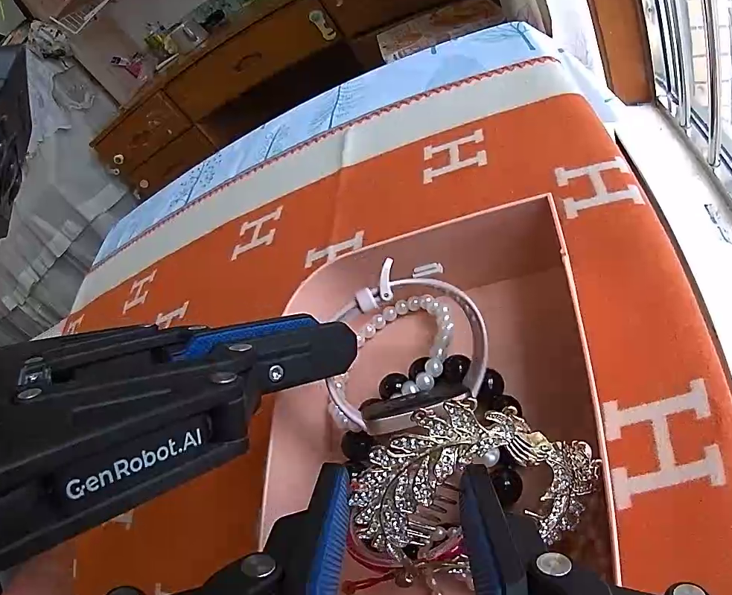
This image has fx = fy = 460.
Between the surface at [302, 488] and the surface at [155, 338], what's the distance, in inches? ~3.6 inches
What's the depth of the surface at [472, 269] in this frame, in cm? ~21.9 centimeters
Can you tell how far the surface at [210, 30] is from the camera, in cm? ~125.7 centimeters
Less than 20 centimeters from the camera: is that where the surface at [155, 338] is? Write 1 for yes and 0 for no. 1
